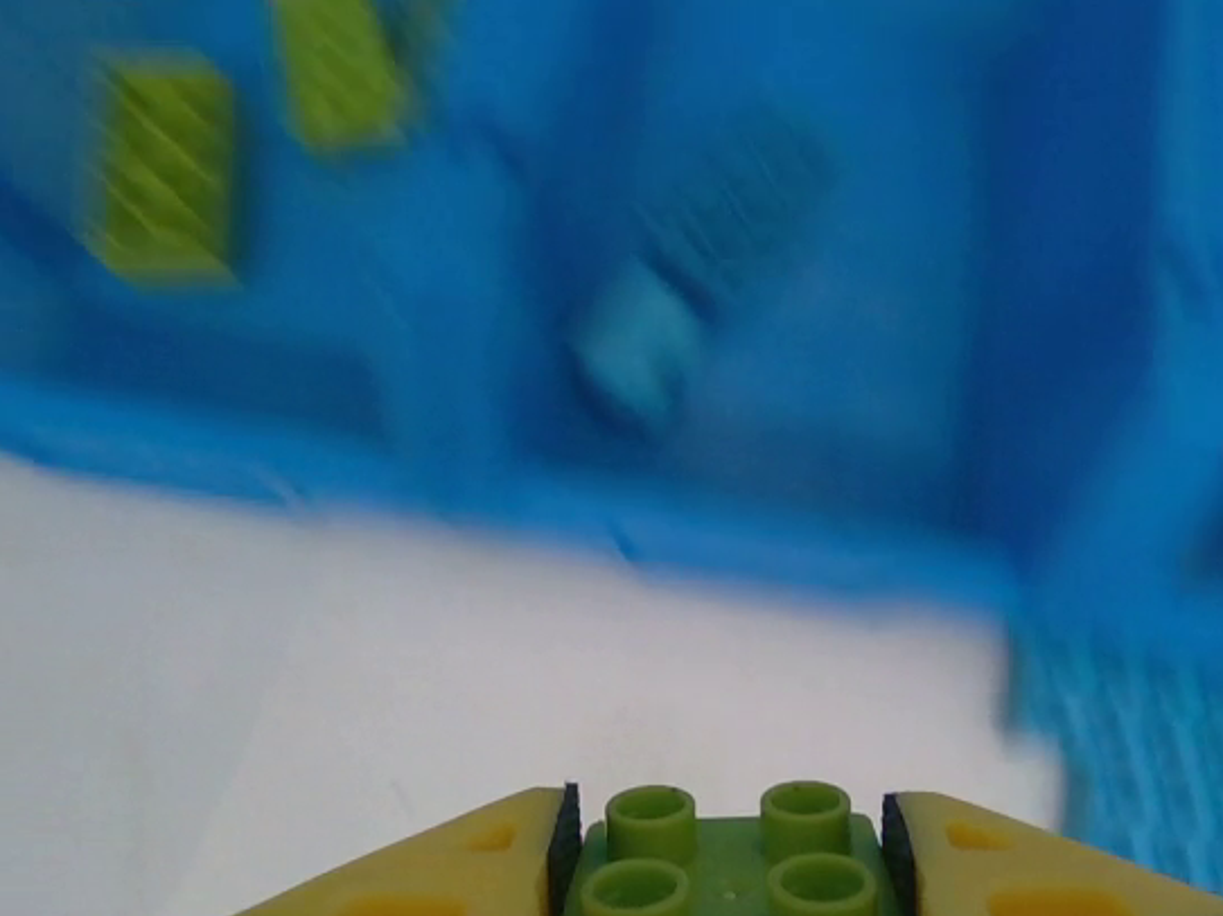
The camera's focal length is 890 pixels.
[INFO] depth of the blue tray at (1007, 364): 25cm.
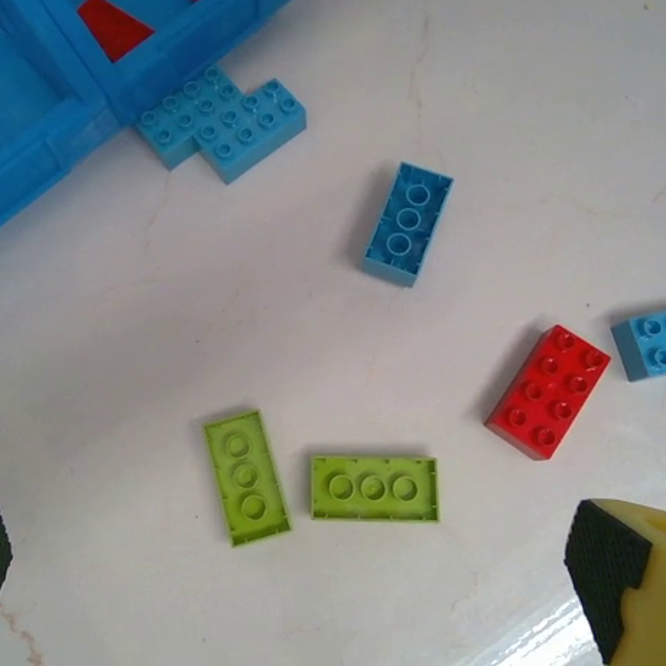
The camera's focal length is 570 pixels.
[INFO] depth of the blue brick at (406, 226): 32cm.
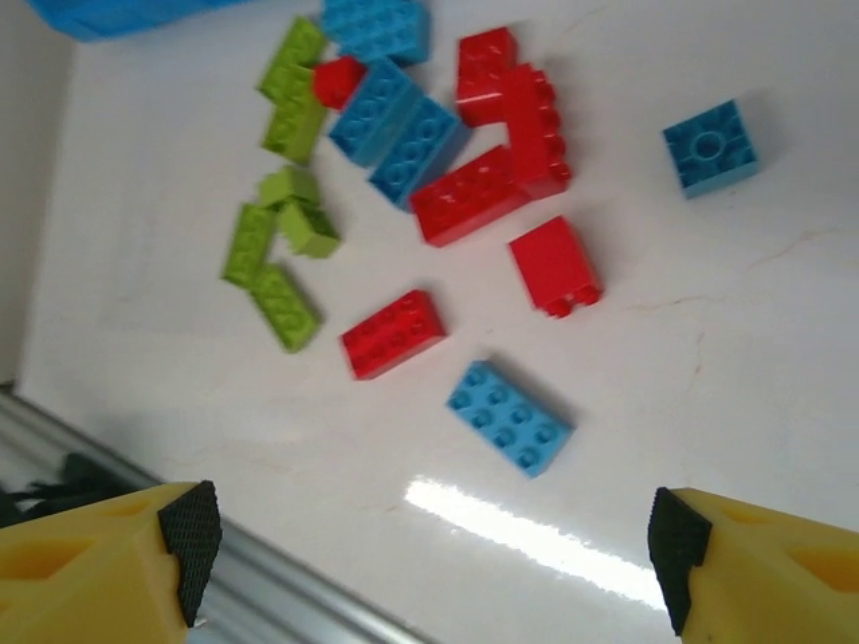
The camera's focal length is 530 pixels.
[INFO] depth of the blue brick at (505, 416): 28cm.
